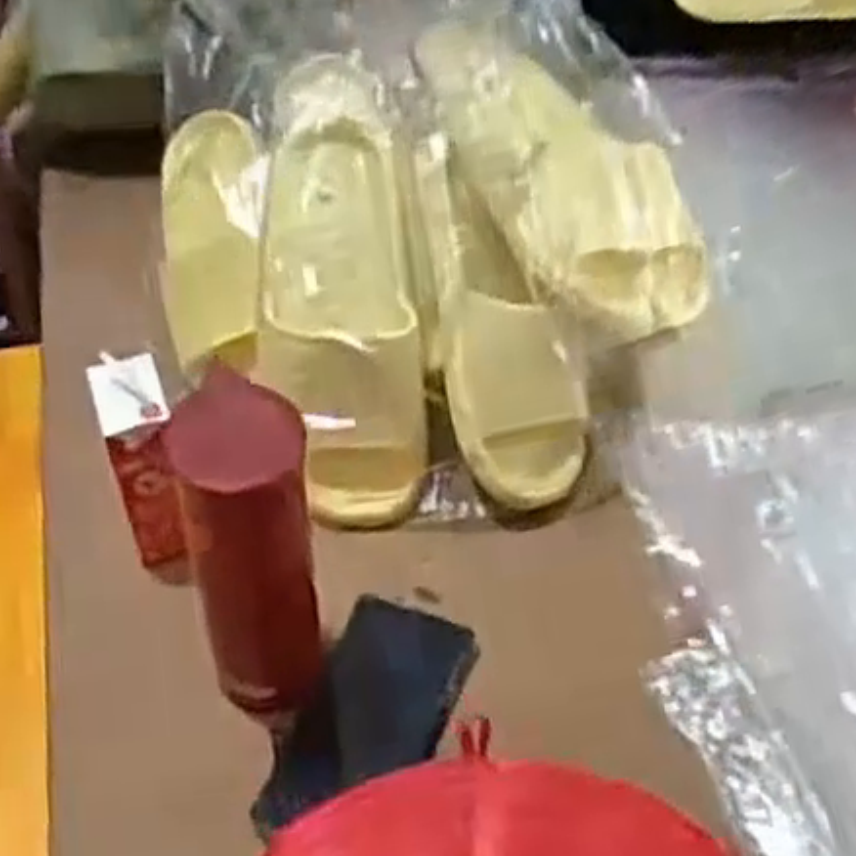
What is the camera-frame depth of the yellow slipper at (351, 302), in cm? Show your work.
Edges: (324, 128), (349, 527)
Real size across the line of sight ≈ 25.2 cm
Size in pixels = √((349 - 324)² + (527 - 128)²) = 400 px
Focal length ≈ 1340 px
Depth = focal length · real size / size in pixels = 1340 · 25.2 / 400 = 84.4 cm
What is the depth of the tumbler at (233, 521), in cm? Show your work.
Edges: (210, 364), (286, 717)
Real size across the line of sight ≈ 19.4 cm
Size in pixels = √((286 - 210)² + (717 - 364)²) = 361 px
Depth = focal length · real size / size in pixels = 1340 · 19.4 / 361 = 72.0 cm
